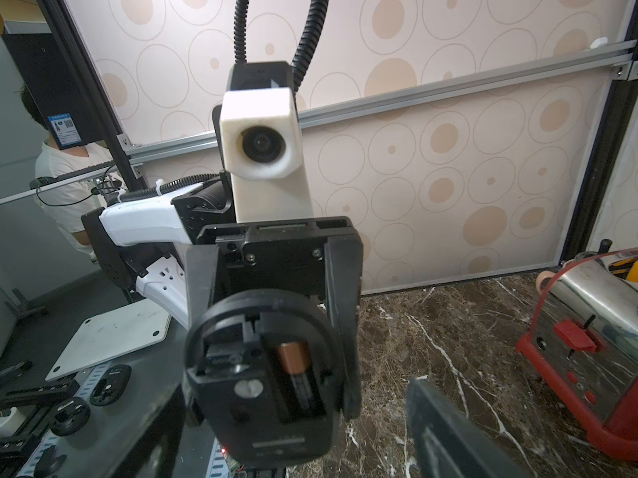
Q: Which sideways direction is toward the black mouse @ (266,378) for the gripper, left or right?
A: left
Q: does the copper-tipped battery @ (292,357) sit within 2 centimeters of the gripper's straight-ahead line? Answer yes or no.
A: yes
